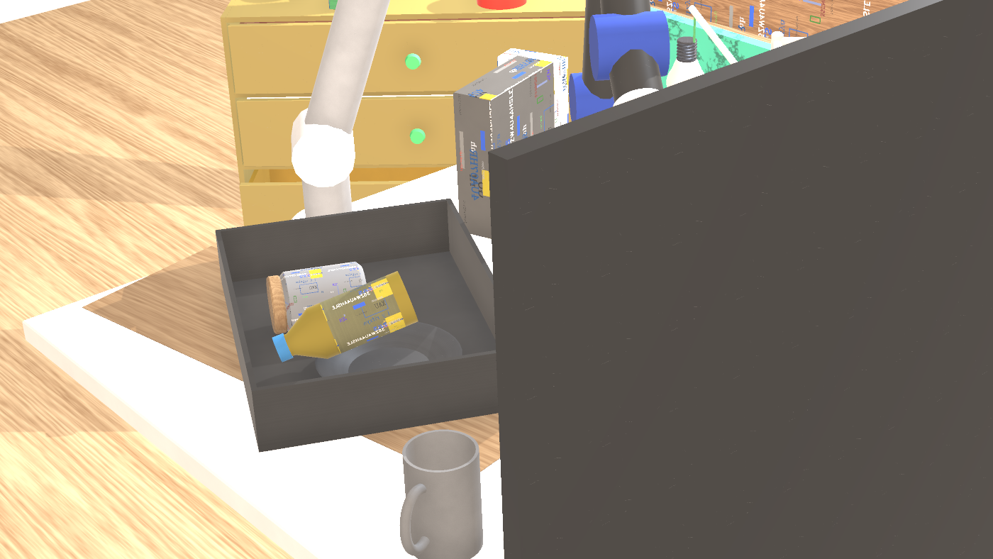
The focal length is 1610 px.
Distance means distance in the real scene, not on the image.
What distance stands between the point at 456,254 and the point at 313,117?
0.816 ft

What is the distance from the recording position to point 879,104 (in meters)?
1.326

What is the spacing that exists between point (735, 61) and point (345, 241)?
0.535m

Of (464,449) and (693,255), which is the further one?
(464,449)

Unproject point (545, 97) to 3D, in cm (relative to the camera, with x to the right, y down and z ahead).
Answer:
(6.5, -24.3, 214.2)

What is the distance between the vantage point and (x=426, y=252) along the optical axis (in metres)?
2.076

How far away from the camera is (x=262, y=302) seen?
77.76 inches

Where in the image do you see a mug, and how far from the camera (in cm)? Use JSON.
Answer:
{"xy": [442, 496], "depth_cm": 146.9}

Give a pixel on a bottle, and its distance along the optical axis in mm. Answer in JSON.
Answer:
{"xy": [349, 320], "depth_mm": 1778}

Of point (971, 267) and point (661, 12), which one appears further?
point (661, 12)

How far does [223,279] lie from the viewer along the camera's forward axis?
194.8 centimetres

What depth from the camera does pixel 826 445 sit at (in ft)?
4.764

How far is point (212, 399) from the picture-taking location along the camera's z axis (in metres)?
1.783

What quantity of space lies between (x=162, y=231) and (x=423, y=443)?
230.1cm

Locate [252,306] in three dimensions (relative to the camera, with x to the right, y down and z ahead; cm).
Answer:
(-29.8, 3.3, 196.8)

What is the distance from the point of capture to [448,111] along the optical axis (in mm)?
2852

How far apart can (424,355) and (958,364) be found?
23.61 inches

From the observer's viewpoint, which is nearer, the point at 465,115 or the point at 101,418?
the point at 465,115

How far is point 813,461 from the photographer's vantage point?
1.447m
